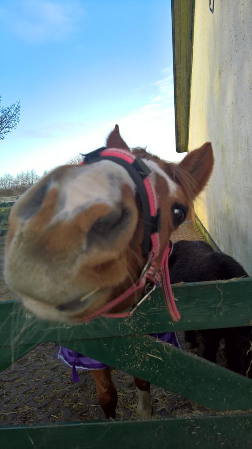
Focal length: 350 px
The estimated depth of the metal clip at (x=144, y=297) from the camera is 63.2 cm.
The depth of the pink halter is 58.8 cm.
